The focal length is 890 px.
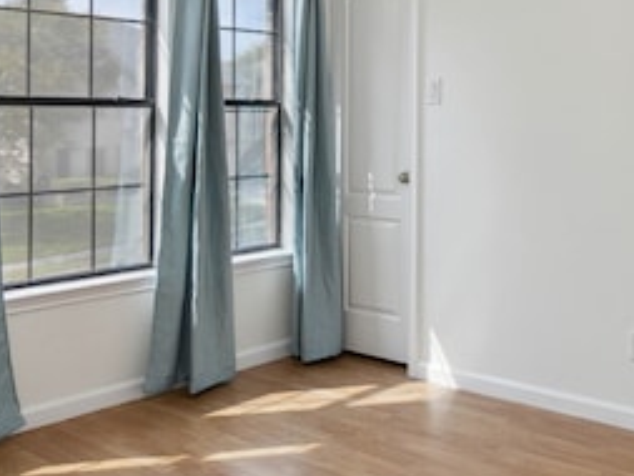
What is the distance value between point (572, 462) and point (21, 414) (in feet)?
7.35

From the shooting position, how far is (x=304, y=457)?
359cm

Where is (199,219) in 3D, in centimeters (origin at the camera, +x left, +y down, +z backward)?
(54, -10, -427)

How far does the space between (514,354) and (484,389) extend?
25 cm

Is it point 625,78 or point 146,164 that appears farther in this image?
point 146,164

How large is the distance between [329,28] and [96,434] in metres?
2.40

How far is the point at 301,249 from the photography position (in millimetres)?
4842

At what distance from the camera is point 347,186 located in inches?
197

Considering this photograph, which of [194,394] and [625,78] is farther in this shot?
[194,394]

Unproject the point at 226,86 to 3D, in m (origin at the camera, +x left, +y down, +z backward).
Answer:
(0.46, -0.79, -4.63)

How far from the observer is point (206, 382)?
4.38 meters

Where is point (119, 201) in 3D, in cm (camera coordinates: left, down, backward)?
(92, -18, -428)

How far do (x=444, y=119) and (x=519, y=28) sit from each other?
0.60 metres

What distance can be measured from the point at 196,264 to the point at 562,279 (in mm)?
1690

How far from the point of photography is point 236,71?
4690 millimetres

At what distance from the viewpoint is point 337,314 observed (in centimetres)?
497

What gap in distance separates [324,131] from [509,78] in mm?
1139

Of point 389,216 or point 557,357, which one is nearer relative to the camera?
point 557,357

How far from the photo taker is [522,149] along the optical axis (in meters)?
4.03

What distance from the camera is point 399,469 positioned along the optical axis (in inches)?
135

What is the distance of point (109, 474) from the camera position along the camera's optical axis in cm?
348
